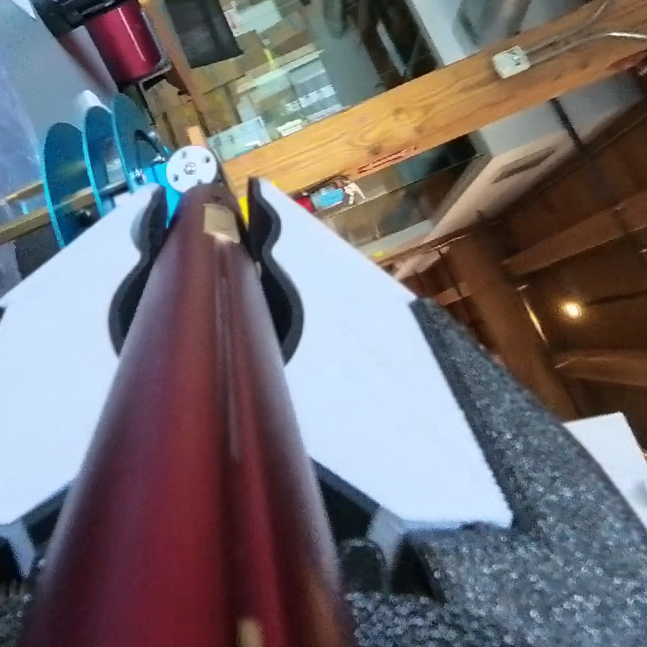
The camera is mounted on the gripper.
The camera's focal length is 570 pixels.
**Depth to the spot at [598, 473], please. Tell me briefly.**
That's 3 inches.

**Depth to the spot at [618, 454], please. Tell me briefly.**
That's 51 inches.

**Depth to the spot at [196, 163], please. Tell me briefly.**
That's 8 inches.

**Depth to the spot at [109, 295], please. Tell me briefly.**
That's 4 inches.

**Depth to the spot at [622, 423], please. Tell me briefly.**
That's 50 inches.

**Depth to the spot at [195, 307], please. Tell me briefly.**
That's 3 inches.

